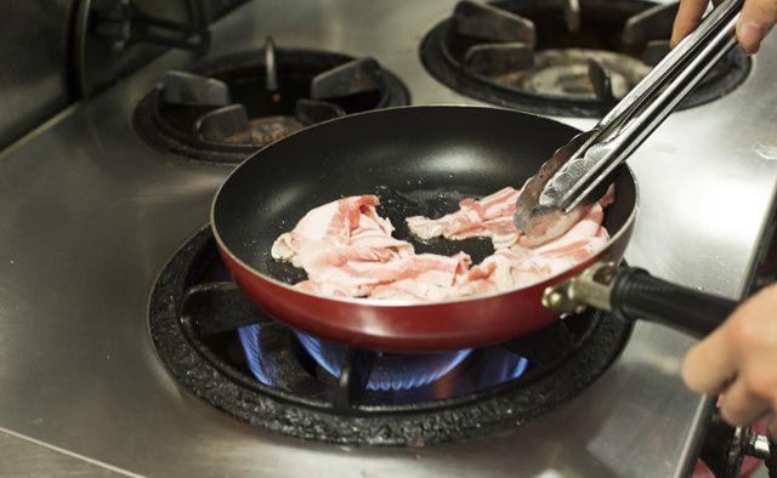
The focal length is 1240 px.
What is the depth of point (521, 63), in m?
1.14
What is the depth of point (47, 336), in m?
0.79
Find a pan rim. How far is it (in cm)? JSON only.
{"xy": [409, 301], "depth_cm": 70.0}
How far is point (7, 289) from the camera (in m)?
0.83
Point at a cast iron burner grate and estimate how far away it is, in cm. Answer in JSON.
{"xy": [350, 385], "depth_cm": 71.8}
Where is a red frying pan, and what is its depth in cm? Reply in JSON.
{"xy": [434, 191], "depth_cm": 91.6}
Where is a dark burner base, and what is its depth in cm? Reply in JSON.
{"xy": [375, 417], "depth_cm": 71.5}
